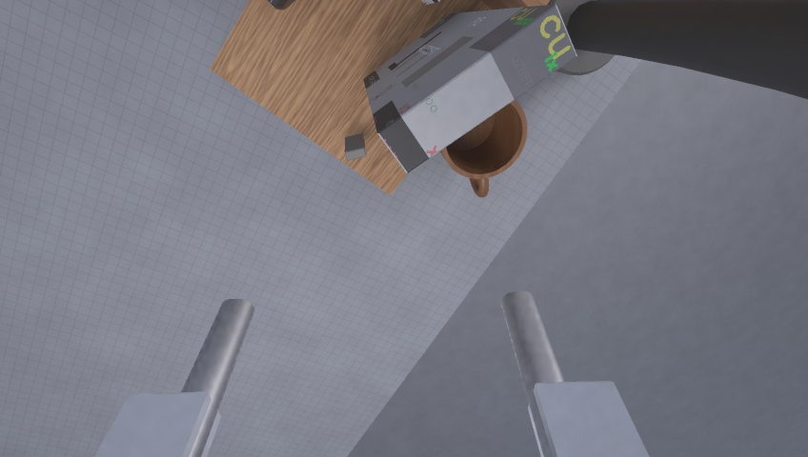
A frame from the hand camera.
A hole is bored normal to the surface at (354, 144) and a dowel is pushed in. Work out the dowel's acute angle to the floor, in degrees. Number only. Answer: 0
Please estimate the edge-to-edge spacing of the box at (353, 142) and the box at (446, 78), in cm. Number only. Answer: 3.6
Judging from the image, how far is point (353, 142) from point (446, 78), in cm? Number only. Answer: 20.8
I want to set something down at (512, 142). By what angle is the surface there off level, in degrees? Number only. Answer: 89
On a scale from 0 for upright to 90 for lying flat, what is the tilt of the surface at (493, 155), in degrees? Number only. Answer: 3
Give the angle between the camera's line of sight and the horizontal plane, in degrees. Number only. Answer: 62
